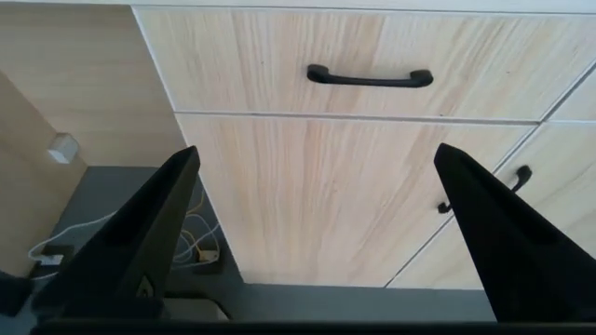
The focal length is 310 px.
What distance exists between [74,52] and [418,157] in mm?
1021

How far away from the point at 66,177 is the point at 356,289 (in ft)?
4.032

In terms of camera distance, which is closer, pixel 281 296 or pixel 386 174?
pixel 386 174

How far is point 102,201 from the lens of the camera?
1.239 meters

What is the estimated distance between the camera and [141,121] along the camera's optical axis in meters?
1.162

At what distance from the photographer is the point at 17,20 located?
822 millimetres

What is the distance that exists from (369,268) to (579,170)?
56.3cm

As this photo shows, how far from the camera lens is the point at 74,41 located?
87.5 cm

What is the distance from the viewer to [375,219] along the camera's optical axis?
0.610 meters

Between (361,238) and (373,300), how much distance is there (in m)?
0.471

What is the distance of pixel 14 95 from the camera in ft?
3.277

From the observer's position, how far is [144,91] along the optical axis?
1035mm

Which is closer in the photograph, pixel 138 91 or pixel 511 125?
pixel 511 125

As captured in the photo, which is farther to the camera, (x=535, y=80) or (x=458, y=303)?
(x=458, y=303)

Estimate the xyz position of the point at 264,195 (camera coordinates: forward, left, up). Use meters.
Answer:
(0.514, 0.056, -0.047)

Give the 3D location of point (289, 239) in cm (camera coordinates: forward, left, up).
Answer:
(70.8, 1.8, -16.7)

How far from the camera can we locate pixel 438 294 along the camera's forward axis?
1.061 metres
